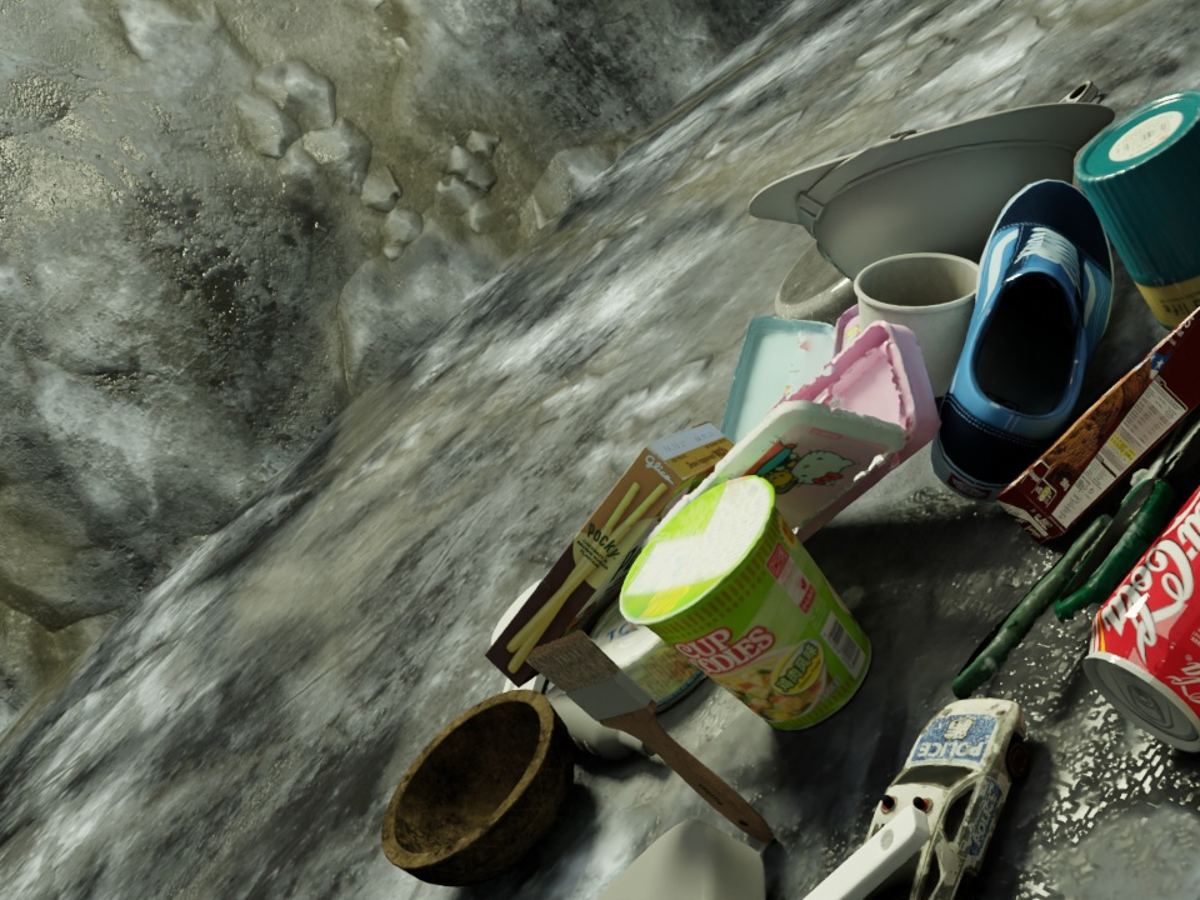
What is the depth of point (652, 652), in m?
0.693
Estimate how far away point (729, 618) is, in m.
0.543
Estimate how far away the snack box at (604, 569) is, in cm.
75.3
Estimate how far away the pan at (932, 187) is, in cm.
101.3
